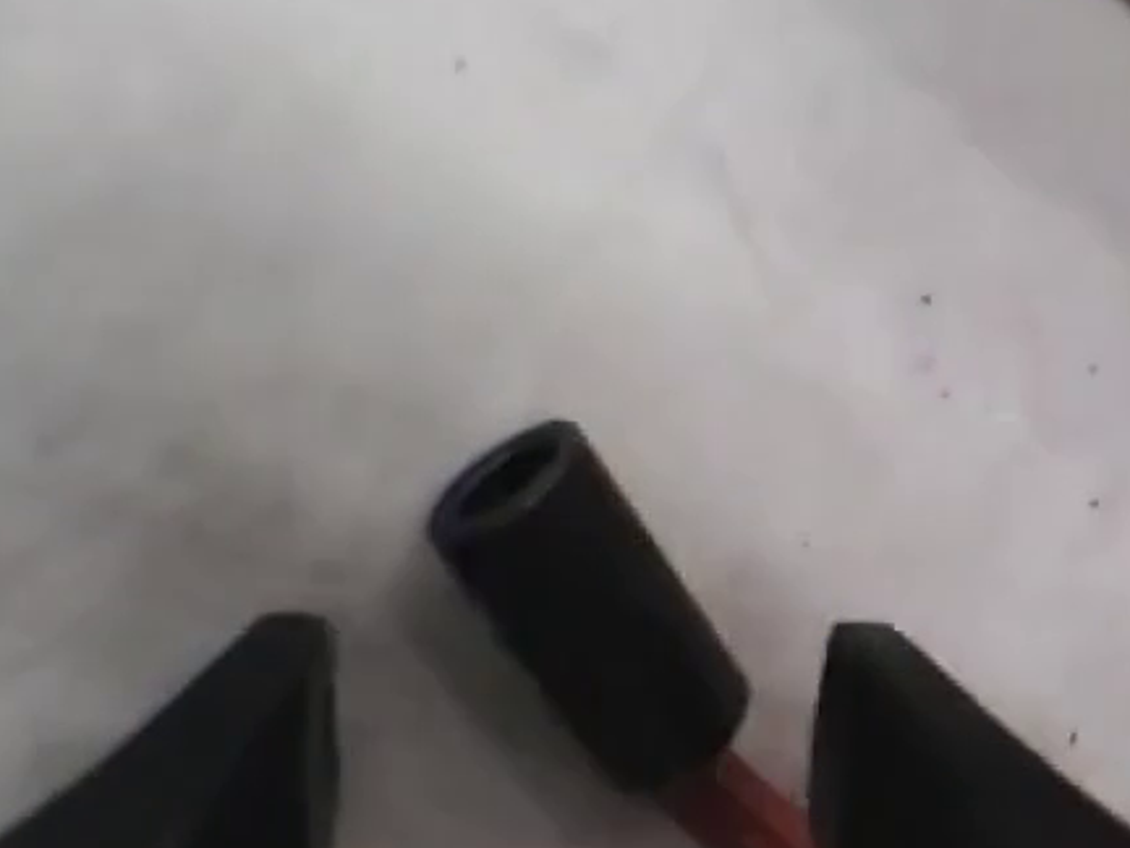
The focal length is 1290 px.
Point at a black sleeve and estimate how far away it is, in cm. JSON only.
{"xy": [587, 605], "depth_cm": 11.8}
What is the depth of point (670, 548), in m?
0.147
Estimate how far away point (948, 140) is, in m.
0.163
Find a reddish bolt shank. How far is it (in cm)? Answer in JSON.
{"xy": [757, 817], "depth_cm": 14.0}
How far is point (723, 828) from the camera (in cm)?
13.9
